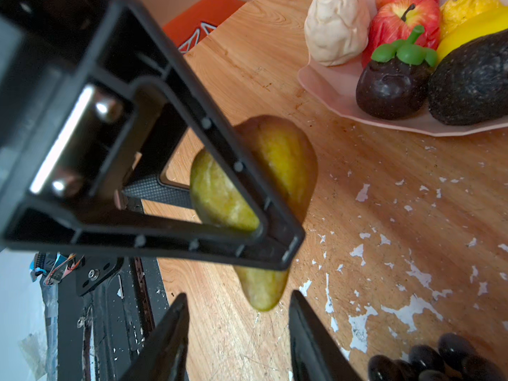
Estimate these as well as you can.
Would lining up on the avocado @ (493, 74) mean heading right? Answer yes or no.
Yes.

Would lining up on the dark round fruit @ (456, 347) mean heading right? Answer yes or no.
Yes.

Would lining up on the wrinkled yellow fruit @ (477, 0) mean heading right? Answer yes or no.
Yes.

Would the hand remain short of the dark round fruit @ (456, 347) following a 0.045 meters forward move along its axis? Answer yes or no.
No.

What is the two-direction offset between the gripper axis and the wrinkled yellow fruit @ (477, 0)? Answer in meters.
0.223 meters to the right; 0.120 meters up.

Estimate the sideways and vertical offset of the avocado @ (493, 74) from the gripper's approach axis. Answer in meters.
0.163 meters to the right; 0.070 meters up.

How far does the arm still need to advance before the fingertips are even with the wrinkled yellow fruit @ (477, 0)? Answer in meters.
0.206 meters.

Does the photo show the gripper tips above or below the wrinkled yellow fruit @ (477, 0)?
Below.

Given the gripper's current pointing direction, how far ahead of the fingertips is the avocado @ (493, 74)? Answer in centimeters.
10.1 centimeters.

